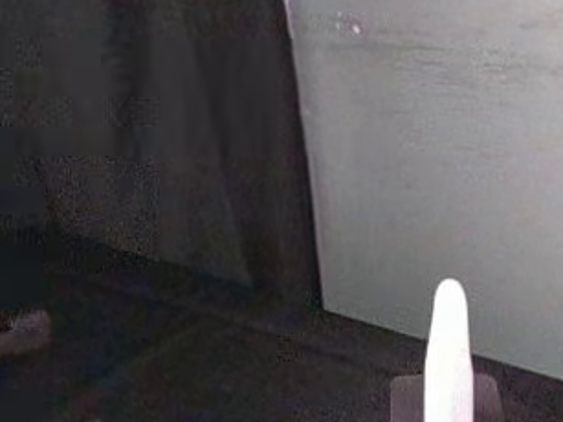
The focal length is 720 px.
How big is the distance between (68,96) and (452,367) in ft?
2.468

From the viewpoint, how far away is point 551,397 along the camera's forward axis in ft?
1.545

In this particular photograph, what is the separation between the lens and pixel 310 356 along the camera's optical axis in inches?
21.97

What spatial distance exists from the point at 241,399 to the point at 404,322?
47.8 centimetres

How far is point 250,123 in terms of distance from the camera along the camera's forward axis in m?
0.901

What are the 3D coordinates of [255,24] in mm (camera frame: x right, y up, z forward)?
(-30, 221, 855)

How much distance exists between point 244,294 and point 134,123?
0.312m

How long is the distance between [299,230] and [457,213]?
0.213 metres

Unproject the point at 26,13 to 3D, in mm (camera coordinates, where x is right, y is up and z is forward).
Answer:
(-262, 206, 776)

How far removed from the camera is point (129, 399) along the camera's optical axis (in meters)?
0.546

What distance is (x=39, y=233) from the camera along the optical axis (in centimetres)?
83.4

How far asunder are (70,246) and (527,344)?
0.526 metres

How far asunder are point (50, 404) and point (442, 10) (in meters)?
0.527

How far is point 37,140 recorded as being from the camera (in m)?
0.835

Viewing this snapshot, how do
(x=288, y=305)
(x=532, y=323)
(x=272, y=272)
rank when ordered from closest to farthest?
(x=288, y=305)
(x=532, y=323)
(x=272, y=272)

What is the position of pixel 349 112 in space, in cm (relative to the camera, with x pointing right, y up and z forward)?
(8.5, 12.2, 89.2)

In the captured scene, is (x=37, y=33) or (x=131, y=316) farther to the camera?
(x=37, y=33)

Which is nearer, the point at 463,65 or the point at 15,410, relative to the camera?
the point at 15,410

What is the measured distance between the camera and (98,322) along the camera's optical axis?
0.650 m

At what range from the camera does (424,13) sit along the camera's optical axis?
0.775m

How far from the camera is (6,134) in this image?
81.4cm

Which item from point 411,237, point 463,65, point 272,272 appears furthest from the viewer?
point 272,272

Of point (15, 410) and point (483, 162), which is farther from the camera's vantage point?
point (483, 162)
